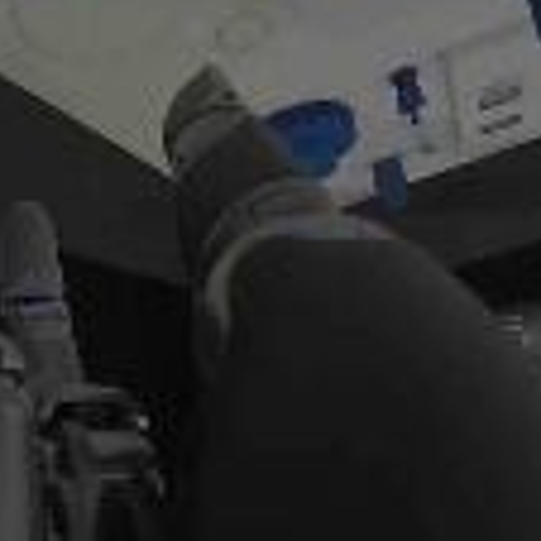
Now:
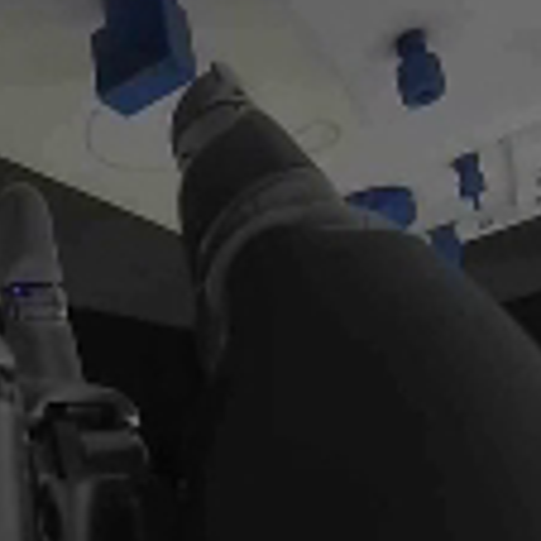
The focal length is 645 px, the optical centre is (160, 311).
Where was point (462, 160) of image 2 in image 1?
[399, 74]
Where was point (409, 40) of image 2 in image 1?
out of view
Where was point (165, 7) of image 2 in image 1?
out of view
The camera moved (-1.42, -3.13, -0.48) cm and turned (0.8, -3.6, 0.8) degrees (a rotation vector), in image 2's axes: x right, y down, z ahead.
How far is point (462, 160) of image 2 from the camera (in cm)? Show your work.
In image 1: (399, 74)
Lens distortion: too large to triangulate
Depth ≈ 29.2 cm
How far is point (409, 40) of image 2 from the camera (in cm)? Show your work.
In image 1: out of view, so can't triangulate
Depth ≈ 16.4 cm
